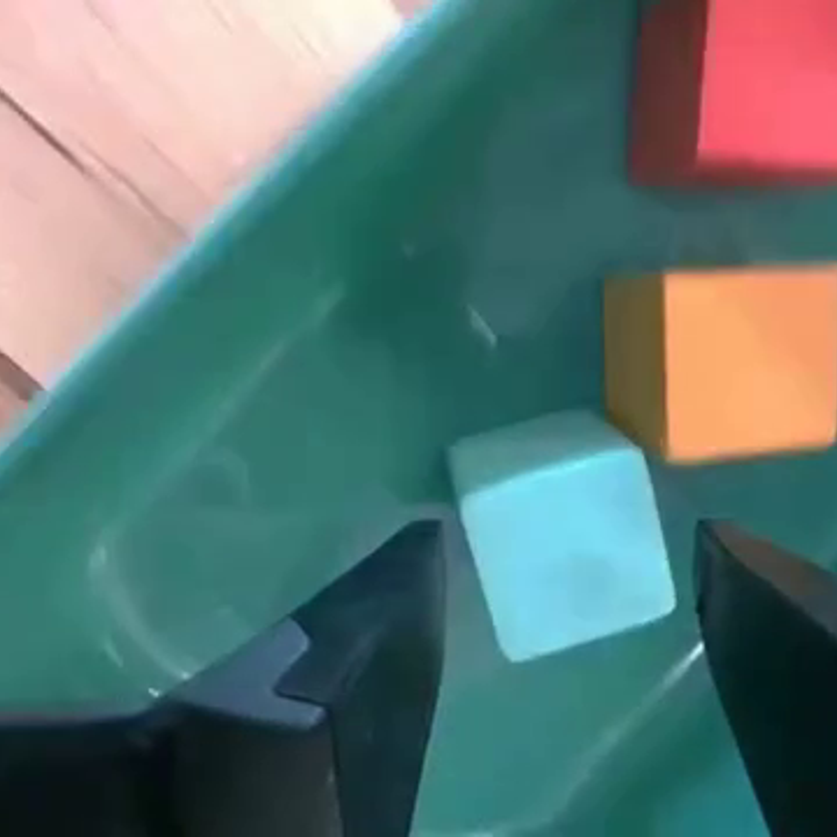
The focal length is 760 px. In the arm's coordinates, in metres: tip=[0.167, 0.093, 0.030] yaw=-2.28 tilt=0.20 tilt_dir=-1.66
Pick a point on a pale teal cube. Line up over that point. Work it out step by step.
Pale teal cube: at (559, 566)
Spot straight below the gripper: (565, 523)
Error right in the picture ≈ -0.001 m
Error up in the picture ≈ -0.008 m
Picture right, in the arm's axes = (cos(yaw), sin(yaw)) = (cos(-2.28), sin(-2.28)) = (-0.651, -0.759)
Picture up, in the arm's axes = (-sin(yaw), cos(yaw)) = (0.759, -0.651)
Move = error right × picture right + error up × picture up = -0.001 × (-0.651, -0.759) + (-0.008) × (0.759, -0.651) = (-0.005, 0.006) m
New position = tip + move = (0.167, 0.093) + (-0.005, 0.006) = (0.162, 0.099) m
Distance to move = √((-0.005)² + 0.006²) = 0.008 m
Lined up to begin with (within 0.02 m)? 0.008 < 0.02, so yes
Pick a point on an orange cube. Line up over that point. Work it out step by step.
Orange cube: at (726, 361)
Spot straight below the gripper: (565, 523)
Error right in the picture ≈ 0.027 m
Error up in the picture ≈ 0.023 m
Picture right, in the arm's axes = (cos(yaw), sin(yaw)) = (cos(-2.28), sin(-2.28)) = (-0.651, -0.759)
Picture up, in the arm's axes = (-sin(yaw), cos(yaw)) = (0.759, -0.651)
Move = error right × picture right + error up × picture up = 0.027 × (-0.651, -0.759) + 0.023 × (0.759, -0.651) = (0.000, -0.035) m
New position = tip + move = (0.167, 0.093) + (0.000, -0.035) = (0.167, 0.058) m
Distance to move = √(0.000² + (-0.035)²) = 0.035 m
Lined up to begin with (within 0.02 m)? 0.035 ≥ 0.02, so no
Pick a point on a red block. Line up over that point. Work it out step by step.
Red block: at (761, 89)
Spot straight below the gripper: (565, 523)
Error right in the picture ≈ 0.028 m
Error up in the picture ≈ 0.065 m
Picture right, in the arm's axes = (cos(yaw), sin(yaw)) = (cos(-2.28), sin(-2.28)) = (-0.651, -0.759)
Picture up, in the arm's axes = (-sin(yaw), cos(yaw)) = (0.759, -0.651)
Move = error right × picture right + error up × picture up = 0.028 × (-0.651, -0.759) + 0.065 × (0.759, -0.651) = (0.031, -0.064) m
New position = tip + move = (0.167, 0.093) + (0.031, -0.064) = (0.198, 0.029) m
Distance to move = √(0.031² + (-0.064)²) = 0.071 m
Lined up to begin with (within 0.02 m)? 0.071 ≥ 0.02, so no
